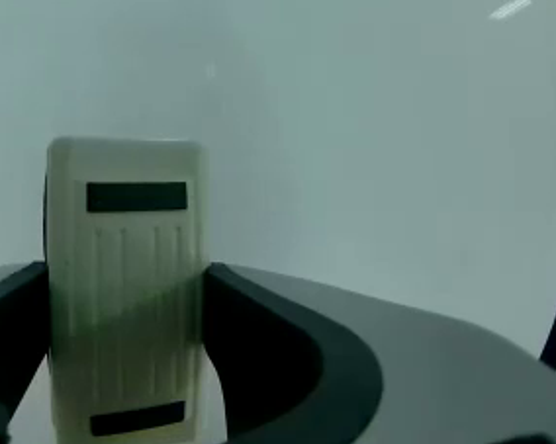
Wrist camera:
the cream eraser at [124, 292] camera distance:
8.3 centimetres
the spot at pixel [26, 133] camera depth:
16.0 centimetres
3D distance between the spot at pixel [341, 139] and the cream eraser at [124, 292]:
21.1 centimetres
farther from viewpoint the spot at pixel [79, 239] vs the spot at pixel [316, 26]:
the spot at pixel [316, 26]
